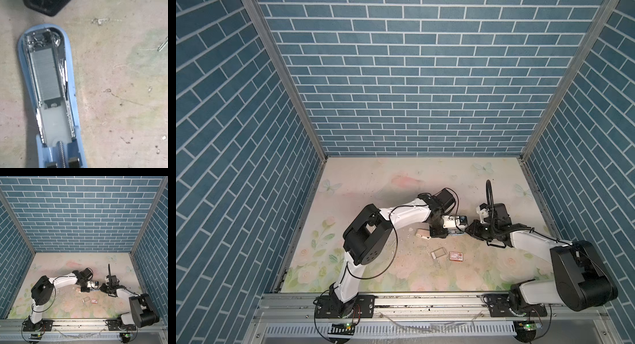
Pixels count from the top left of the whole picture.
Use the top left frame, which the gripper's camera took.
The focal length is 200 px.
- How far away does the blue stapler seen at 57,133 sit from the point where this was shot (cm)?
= 11.2
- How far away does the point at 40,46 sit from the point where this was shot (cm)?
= 11.5
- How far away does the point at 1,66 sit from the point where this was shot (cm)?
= 11.9
